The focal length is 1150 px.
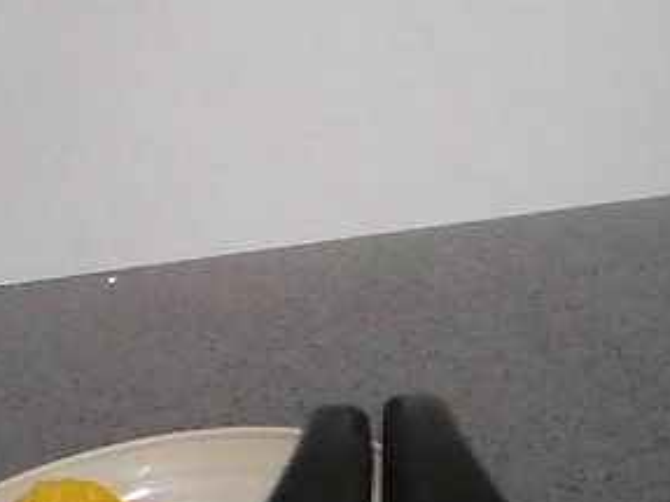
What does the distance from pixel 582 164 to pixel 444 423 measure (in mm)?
586

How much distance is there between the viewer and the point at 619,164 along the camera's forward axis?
0.678 m

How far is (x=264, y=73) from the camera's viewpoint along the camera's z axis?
0.650 meters

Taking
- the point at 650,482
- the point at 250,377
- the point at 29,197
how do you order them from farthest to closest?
1. the point at 29,197
2. the point at 250,377
3. the point at 650,482

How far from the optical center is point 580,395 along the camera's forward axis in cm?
41.7

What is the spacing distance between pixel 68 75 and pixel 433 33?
0.204 meters

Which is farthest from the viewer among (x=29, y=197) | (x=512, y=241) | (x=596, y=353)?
(x=29, y=197)

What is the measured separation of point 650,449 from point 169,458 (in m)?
0.153

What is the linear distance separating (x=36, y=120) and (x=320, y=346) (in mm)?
243

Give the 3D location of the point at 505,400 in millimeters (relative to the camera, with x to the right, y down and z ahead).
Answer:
(62, 55, 427)

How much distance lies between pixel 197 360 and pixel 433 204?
0.214 m

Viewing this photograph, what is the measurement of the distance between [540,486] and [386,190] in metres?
0.326

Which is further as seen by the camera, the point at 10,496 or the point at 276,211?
the point at 276,211

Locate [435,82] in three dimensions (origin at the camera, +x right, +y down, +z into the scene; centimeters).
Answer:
(5.7, -9.6, 65.8)

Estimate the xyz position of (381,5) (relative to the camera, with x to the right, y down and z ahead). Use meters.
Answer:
(0.026, -0.137, 0.642)

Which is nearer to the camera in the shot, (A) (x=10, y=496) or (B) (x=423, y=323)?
(A) (x=10, y=496)

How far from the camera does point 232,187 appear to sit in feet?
2.192

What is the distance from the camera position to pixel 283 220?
26.59 inches

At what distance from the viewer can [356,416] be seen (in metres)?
0.117

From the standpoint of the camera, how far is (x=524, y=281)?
53.3 cm

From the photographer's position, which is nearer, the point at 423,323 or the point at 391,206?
the point at 423,323

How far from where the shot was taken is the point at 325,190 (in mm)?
672

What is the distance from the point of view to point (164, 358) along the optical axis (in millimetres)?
526
